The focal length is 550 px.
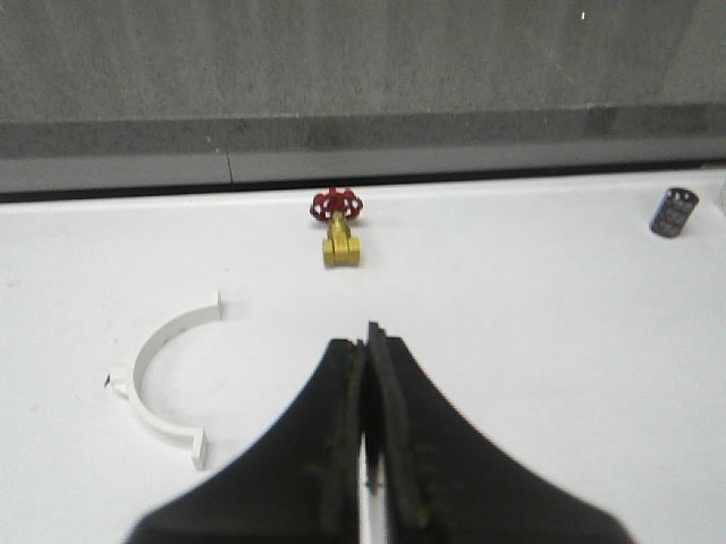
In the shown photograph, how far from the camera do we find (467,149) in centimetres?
59.5

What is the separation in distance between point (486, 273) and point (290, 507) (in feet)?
1.537

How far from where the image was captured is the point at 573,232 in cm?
55.5

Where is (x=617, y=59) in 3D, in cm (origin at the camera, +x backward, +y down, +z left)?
(-60.7, -20.3, -27.5)

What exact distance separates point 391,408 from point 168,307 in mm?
426

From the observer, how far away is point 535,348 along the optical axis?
0.452 metres

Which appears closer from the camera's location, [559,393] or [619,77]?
[559,393]

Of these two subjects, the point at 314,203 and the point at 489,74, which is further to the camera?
the point at 489,74

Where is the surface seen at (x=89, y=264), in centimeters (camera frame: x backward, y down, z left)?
(-51.4, 1.6, 25.2)

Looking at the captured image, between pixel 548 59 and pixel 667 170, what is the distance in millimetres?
192

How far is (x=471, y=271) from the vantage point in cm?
51.5

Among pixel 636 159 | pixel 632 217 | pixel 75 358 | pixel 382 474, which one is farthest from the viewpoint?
pixel 636 159

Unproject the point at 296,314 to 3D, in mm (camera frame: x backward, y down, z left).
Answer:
(-476, 58, 58)

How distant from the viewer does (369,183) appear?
2.022 ft

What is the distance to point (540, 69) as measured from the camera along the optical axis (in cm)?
61.0

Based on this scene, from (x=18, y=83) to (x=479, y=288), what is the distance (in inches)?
19.65

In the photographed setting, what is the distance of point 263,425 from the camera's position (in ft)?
1.316

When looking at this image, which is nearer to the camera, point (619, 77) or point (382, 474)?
point (382, 474)

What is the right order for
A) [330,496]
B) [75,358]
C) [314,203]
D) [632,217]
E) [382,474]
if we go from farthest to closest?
1. [632,217]
2. [314,203]
3. [75,358]
4. [382,474]
5. [330,496]

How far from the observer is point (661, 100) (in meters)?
0.573

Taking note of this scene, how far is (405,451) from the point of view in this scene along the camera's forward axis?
0.076m

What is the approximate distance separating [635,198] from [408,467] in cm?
60.2

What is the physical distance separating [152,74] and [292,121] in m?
0.152
